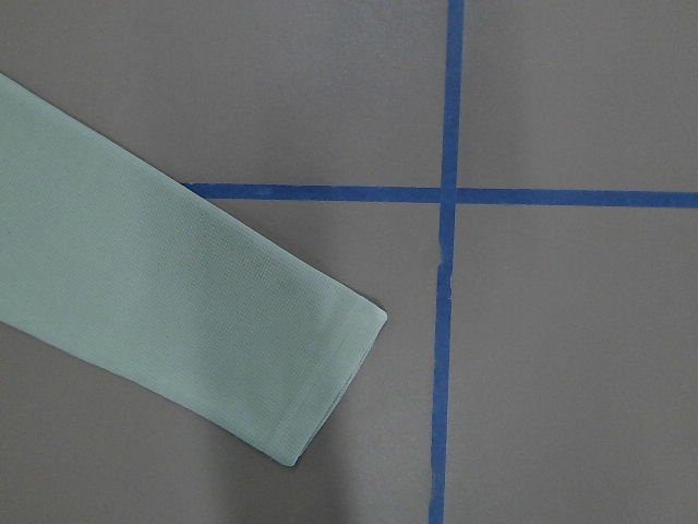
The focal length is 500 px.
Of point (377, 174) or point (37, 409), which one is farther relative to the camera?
point (37, 409)

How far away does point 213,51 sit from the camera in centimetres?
33.2

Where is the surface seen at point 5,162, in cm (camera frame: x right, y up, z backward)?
(-23.6, 6.7, -34.4)

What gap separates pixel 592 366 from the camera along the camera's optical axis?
0.331m

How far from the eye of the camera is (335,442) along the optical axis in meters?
0.344

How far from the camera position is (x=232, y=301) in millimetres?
341

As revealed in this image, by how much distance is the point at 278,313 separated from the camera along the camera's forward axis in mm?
340

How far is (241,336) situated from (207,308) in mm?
30

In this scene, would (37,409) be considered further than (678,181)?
Yes

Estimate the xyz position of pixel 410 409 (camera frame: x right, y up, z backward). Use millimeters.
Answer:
(41, -101, -339)

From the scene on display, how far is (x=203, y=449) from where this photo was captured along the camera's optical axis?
35.0 cm

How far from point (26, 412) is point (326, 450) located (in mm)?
213

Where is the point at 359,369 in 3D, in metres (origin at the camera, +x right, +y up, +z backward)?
(0.006, -0.073, -0.339)

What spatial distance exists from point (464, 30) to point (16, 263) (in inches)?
13.33

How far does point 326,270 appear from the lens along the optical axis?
33.6 cm

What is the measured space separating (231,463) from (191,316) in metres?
0.106

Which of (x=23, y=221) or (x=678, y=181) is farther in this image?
(x=23, y=221)

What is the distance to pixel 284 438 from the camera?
343 millimetres

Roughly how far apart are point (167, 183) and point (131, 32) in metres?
0.103

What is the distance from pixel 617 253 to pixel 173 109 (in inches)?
12.03

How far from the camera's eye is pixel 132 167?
339 millimetres
